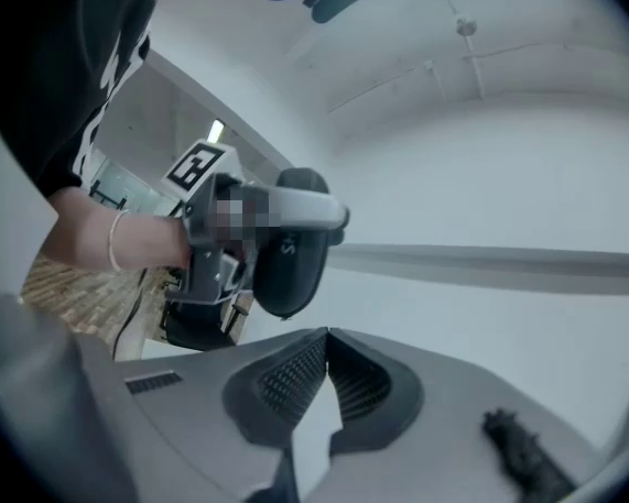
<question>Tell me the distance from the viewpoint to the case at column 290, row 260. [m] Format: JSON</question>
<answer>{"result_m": 0.14}</answer>
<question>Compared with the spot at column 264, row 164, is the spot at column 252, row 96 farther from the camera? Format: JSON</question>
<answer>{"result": false}</answer>
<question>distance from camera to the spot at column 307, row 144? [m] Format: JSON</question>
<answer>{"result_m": 1.68}</answer>
